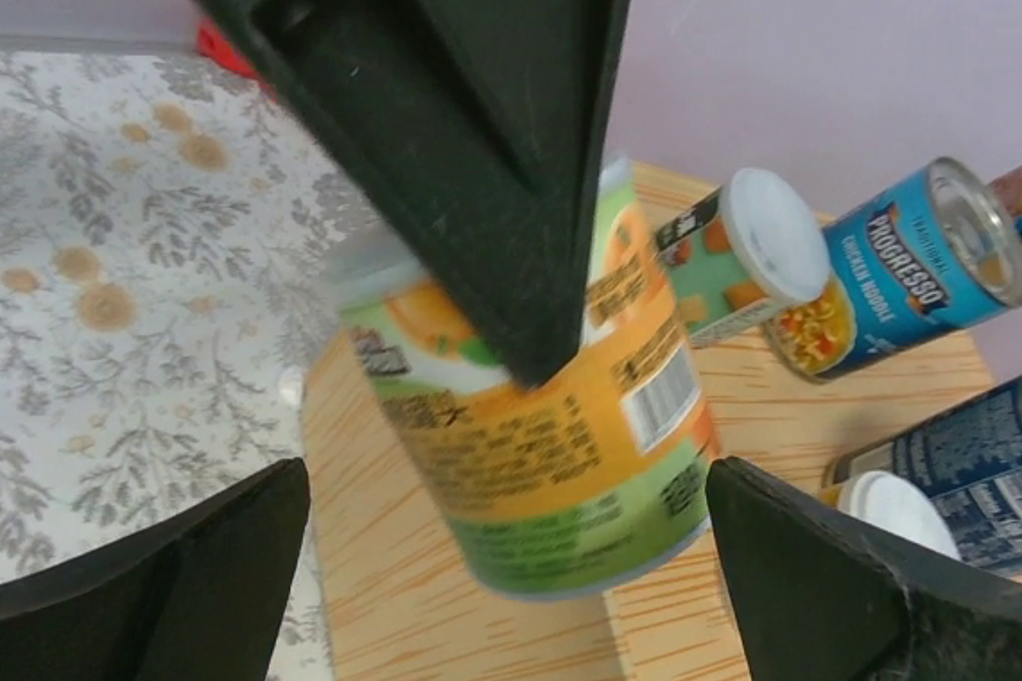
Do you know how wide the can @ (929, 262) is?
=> 0.078 metres
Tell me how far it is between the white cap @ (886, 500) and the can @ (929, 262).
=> I get 0.128 metres.
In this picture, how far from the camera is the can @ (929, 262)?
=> Approximately 0.331 metres.
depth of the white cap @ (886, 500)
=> That's 0.275 metres.
